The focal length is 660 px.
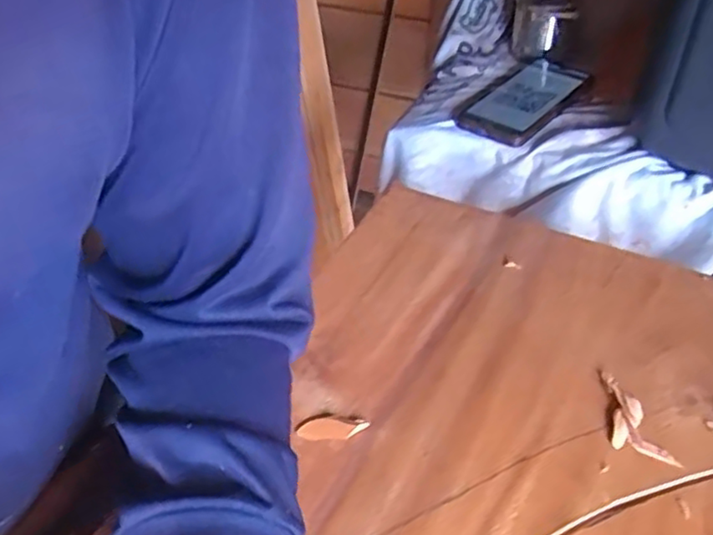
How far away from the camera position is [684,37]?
53.7 centimetres

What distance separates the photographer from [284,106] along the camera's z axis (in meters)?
0.29

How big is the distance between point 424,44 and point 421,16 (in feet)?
0.21

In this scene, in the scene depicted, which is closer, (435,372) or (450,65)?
(435,372)

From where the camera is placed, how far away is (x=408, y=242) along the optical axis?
1.744 ft

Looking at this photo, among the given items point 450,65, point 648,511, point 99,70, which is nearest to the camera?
point 99,70

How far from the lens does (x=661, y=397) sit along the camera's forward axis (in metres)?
0.40

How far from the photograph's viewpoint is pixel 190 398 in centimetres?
31.3

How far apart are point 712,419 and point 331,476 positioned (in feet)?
0.77

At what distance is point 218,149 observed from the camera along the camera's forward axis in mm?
287

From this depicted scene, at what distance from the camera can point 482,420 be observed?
1.320 feet

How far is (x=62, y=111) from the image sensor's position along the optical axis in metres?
0.22

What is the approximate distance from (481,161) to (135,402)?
46.1 centimetres

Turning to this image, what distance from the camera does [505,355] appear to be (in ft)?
1.45

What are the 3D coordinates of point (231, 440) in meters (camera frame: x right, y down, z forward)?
(-0.058, 0.080, 0.300)

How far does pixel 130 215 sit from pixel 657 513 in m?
0.31

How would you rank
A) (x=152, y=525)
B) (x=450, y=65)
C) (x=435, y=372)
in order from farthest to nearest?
1. (x=450, y=65)
2. (x=435, y=372)
3. (x=152, y=525)

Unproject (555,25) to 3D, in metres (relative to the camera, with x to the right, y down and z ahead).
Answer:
(0.221, -0.267, 0.752)

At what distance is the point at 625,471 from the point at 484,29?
619 millimetres

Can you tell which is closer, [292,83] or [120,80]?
[120,80]

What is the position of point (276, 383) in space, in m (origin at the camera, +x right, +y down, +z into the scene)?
(-0.041, 0.061, 0.339)

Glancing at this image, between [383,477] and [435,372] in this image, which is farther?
[435,372]

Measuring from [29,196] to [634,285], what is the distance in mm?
404
